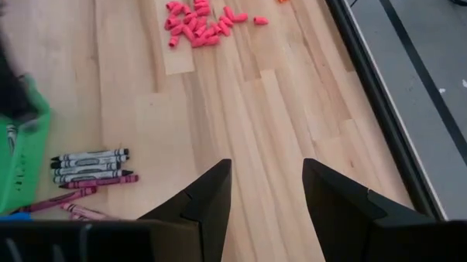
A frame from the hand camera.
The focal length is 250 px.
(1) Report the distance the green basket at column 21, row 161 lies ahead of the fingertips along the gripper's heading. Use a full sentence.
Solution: The green basket lies ahead of the gripper tips, along the gripper axis, by 13.9 centimetres.
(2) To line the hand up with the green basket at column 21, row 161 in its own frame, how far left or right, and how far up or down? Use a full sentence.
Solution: In the gripper's own frame, pointing the fingers straight at the green basket at column 21, row 161 calls for a shift of 25.1 centimetres left and 7.6 centimetres down.
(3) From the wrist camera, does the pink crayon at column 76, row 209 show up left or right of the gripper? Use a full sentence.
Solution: The side of the gripper that the pink crayon at column 76, row 209 is on is the left.
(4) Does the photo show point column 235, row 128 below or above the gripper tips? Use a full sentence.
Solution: In the photo, point column 235, row 128 is above the gripper tips.
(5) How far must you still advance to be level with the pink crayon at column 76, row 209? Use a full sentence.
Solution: In the pointing direction, the distance still to close between the jaws and the pink crayon at column 76, row 209 is 14.1 centimetres.
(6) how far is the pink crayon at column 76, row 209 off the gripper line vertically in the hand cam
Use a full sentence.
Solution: In the tool frame, the pink crayon at column 76, row 209's up/down displacement from the approach line is 13.9 centimetres down.
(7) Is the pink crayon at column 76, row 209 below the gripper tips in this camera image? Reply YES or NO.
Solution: YES.
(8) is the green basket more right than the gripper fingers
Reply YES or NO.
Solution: NO
